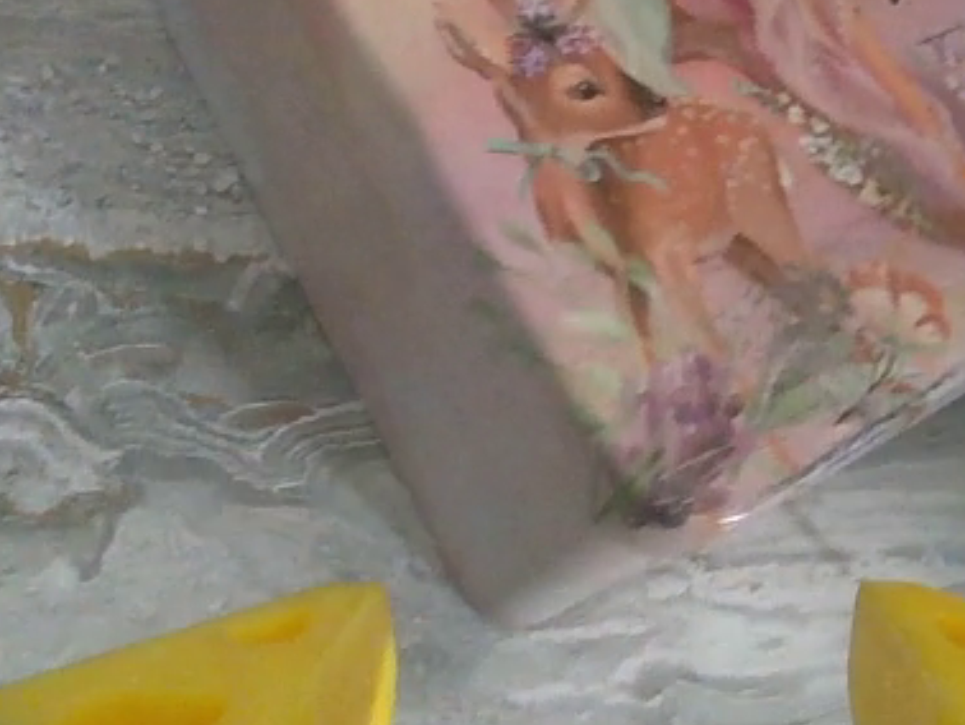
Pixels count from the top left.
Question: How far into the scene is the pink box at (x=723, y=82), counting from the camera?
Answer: about 16.9 centimeters

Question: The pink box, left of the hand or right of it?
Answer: right

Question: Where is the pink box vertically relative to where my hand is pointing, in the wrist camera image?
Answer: up: 2.6 centimeters

